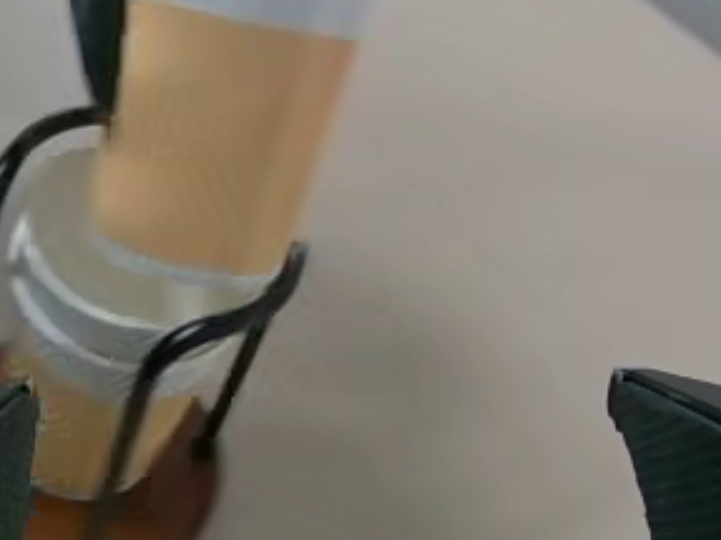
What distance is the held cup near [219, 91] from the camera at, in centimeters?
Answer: 22.6 centimeters
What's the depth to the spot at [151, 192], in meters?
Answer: 0.245 meters
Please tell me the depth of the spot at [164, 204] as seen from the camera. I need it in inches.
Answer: 9.7 inches
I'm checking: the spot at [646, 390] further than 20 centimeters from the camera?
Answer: no
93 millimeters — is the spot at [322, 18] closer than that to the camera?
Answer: no
